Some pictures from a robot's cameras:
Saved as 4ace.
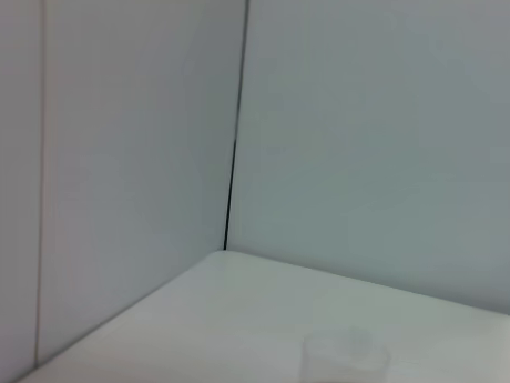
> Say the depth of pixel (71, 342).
~650 millimetres
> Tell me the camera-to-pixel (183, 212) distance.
~829 millimetres
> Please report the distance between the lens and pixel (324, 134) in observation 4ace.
~887 millimetres
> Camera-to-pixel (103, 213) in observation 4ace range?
~661 millimetres
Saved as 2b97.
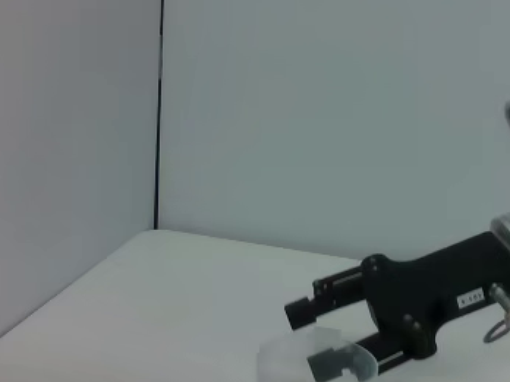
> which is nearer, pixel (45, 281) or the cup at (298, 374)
the cup at (298, 374)
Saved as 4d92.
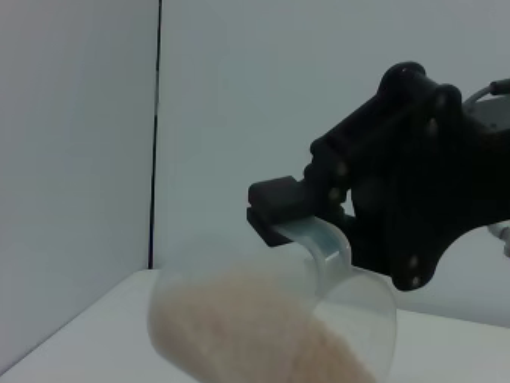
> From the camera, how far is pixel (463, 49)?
~815 millimetres
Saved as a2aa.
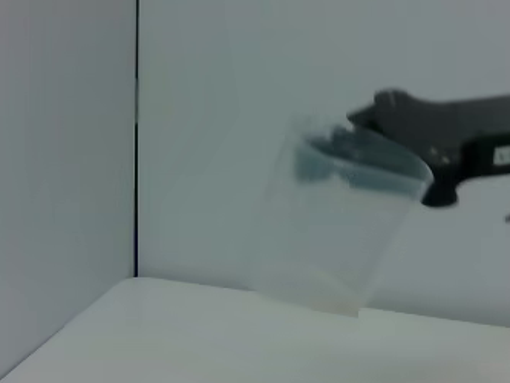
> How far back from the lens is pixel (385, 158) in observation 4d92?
~383 millimetres
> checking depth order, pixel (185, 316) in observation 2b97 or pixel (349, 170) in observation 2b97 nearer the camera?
pixel (185, 316) in observation 2b97
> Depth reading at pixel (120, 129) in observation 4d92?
~838 millimetres
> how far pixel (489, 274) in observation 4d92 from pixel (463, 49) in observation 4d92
~204 millimetres
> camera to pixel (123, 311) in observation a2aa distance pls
~859 millimetres
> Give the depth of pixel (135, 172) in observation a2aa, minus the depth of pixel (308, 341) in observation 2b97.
385 millimetres
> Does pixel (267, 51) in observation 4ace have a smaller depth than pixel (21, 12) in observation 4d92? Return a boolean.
false
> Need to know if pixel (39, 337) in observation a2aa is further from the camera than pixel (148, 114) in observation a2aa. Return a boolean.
false
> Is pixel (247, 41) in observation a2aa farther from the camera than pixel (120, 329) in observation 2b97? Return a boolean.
true
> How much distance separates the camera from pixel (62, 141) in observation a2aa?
~768 millimetres
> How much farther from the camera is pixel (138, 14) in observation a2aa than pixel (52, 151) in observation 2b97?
172 millimetres
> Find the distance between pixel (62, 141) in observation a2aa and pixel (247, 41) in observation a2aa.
~207 millimetres
